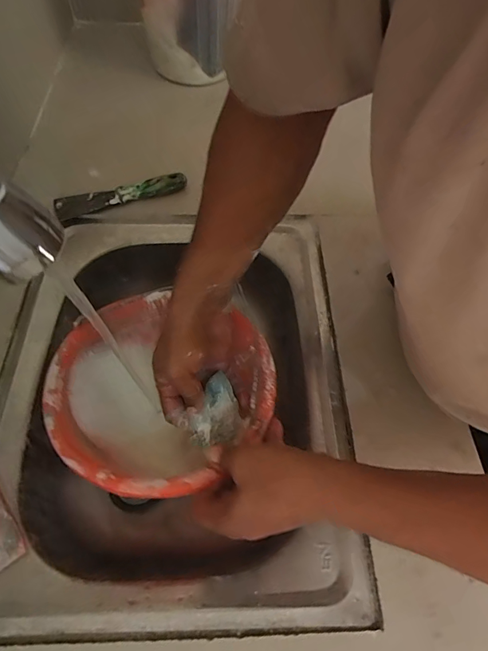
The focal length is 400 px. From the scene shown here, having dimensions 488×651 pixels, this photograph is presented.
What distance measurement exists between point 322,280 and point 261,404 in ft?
0.701

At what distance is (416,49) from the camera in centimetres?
18.6

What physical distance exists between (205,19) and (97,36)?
37.3 centimetres

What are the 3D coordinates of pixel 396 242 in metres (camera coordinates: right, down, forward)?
(0.101, -0.055, 0.264)

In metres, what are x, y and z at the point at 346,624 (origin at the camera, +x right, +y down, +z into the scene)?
(0.091, 0.265, 0.367)

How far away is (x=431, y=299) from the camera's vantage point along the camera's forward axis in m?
0.261

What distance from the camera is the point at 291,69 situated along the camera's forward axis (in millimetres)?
264

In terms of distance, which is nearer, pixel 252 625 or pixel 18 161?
pixel 252 625

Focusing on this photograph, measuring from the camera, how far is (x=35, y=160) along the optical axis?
66.2 cm

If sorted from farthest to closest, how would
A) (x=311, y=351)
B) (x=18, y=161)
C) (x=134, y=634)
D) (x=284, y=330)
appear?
(x=18, y=161) > (x=284, y=330) > (x=311, y=351) > (x=134, y=634)

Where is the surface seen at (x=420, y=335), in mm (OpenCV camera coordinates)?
(129, 7, 292)

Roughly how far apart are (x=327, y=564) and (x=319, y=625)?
1.88 inches

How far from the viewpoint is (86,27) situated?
0.849 meters

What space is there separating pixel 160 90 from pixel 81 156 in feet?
0.622

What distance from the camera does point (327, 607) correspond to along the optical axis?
1.230ft

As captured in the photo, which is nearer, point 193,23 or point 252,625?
point 252,625

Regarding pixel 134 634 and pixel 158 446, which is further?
pixel 158 446

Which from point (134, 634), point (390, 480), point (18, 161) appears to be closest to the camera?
point (390, 480)

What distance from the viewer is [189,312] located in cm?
40.7

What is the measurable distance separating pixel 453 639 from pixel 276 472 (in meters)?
0.227

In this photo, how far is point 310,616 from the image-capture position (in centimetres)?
37.1

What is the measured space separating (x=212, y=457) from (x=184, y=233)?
0.344 m

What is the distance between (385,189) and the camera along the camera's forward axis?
253 mm
